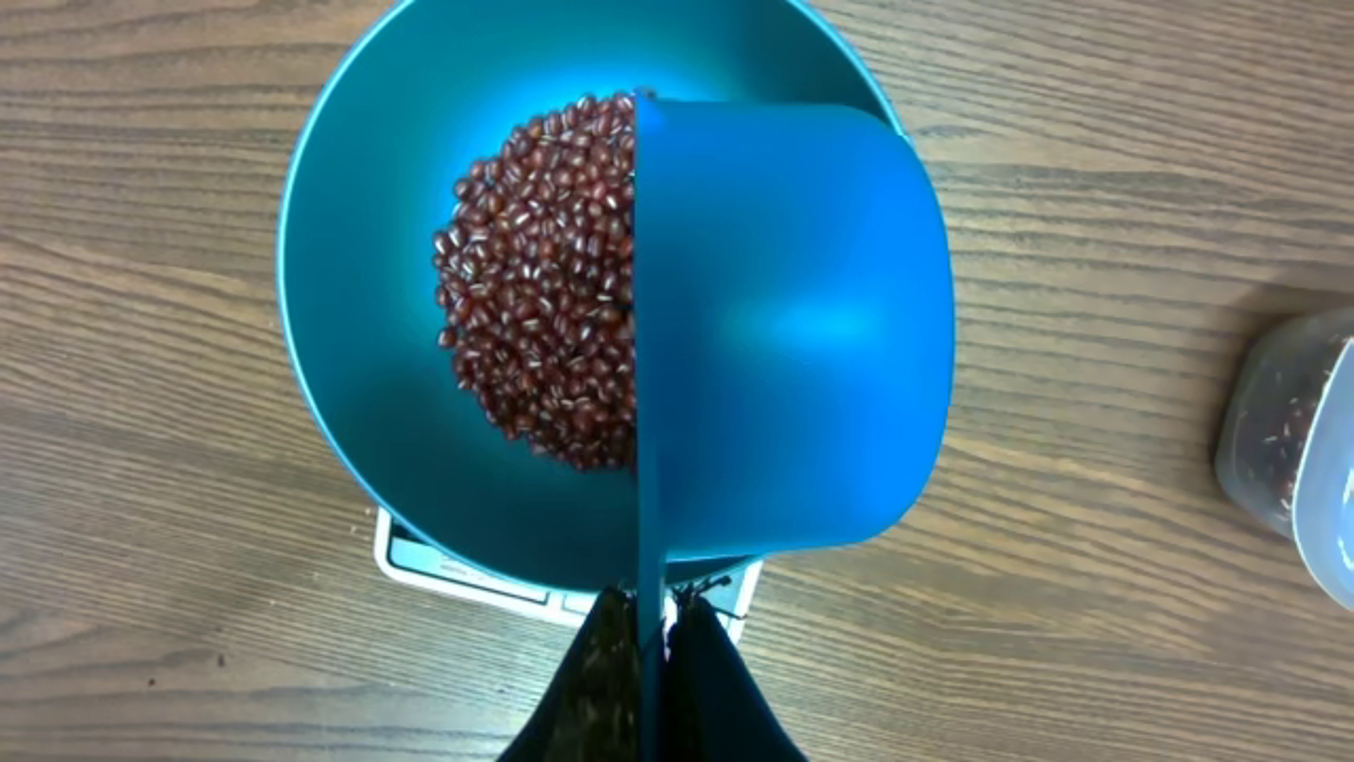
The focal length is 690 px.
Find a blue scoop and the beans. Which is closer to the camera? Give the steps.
Blue scoop: pixel (794, 337), depth ≈ 9.2 cm
Beans: pixel (538, 297), depth ≈ 21.9 cm
Depths: 9.2 < 21.9
Answer: blue scoop
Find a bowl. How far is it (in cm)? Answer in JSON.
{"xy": [362, 403], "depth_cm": 19.3}
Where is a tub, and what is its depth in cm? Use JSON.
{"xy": [1291, 443], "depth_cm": 23.2}
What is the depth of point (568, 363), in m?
0.221
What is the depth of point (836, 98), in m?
0.176
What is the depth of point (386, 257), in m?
0.209
